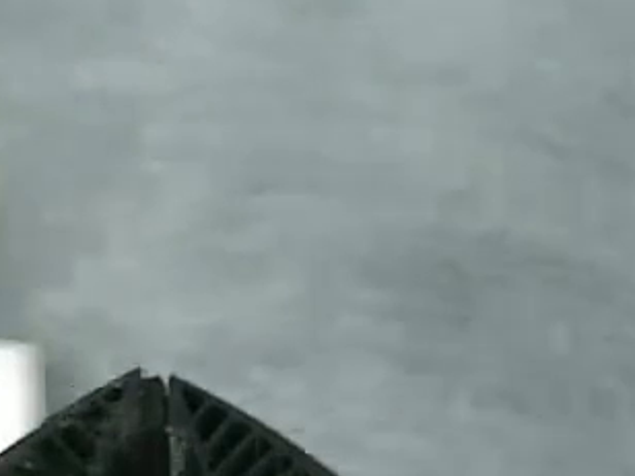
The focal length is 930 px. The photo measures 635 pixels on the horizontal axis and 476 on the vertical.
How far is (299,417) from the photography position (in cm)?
23.8

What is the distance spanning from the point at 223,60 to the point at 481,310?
0.10 m

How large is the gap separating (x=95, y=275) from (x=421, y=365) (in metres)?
0.09

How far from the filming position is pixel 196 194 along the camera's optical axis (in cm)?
23.5

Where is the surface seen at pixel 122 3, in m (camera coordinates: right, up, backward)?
(-0.049, 0.059, -0.233)

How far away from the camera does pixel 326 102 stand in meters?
0.25

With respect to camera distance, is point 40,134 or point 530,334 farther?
point 530,334

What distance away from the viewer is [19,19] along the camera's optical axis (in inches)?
8.88

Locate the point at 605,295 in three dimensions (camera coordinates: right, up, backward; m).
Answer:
(0.079, -0.016, -0.267)

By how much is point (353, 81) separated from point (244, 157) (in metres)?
0.04

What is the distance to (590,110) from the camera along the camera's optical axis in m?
0.27

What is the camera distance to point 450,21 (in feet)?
0.85

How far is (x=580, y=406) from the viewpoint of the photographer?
0.26m

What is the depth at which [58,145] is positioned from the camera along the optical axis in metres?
0.23

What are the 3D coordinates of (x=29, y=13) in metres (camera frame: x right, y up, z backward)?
(-0.070, 0.055, -0.227)

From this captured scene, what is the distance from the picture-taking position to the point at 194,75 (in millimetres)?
237

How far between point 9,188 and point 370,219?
0.09m

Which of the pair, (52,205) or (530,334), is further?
(530,334)

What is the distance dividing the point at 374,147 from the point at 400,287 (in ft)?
0.12

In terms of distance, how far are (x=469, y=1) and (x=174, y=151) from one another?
0.09 metres

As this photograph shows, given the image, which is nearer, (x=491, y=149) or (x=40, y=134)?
(x=40, y=134)
